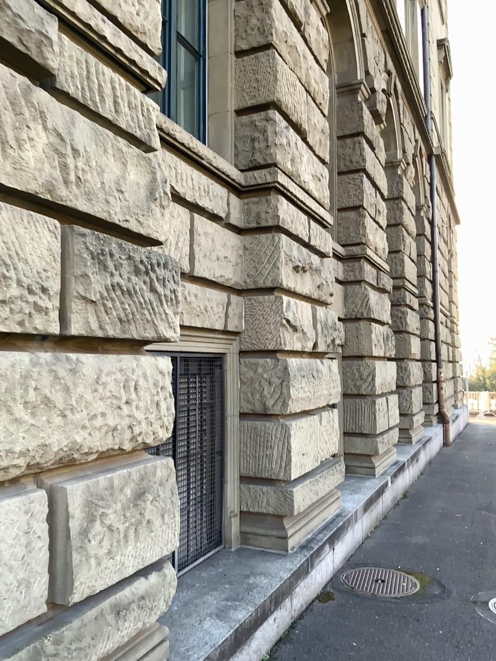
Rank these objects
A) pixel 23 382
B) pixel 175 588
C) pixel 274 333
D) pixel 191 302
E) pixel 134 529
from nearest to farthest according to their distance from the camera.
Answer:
pixel 23 382
pixel 134 529
pixel 175 588
pixel 191 302
pixel 274 333

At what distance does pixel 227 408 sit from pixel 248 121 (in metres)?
2.34

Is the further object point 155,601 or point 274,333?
point 274,333

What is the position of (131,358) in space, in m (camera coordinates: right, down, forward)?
(-0.52, 0.16, 2.50)

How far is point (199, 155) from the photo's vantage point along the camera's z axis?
4004 mm

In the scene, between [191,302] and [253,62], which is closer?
[191,302]

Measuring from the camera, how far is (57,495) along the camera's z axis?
2.03 meters

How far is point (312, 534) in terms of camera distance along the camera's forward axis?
4668 mm

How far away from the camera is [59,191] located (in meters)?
2.11

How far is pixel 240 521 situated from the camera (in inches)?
173

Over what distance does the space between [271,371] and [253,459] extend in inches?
28.1

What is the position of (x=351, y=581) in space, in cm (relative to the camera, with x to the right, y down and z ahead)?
(84, 206, 439)

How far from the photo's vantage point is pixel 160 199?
2875 mm

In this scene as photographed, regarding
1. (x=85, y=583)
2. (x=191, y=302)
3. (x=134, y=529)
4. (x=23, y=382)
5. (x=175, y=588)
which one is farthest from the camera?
(x=191, y=302)

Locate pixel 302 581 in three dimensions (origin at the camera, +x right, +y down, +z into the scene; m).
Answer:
(0.41, 1.90, 4.04)

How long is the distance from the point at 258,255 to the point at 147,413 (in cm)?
223

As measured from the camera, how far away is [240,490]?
4363 millimetres

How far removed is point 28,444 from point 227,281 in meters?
2.55

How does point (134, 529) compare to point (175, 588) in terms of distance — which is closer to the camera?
point (134, 529)

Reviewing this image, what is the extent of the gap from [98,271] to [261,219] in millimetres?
2487

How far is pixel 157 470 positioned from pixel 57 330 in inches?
34.5

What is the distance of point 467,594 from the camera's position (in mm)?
4219

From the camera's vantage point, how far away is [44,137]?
2.06 metres
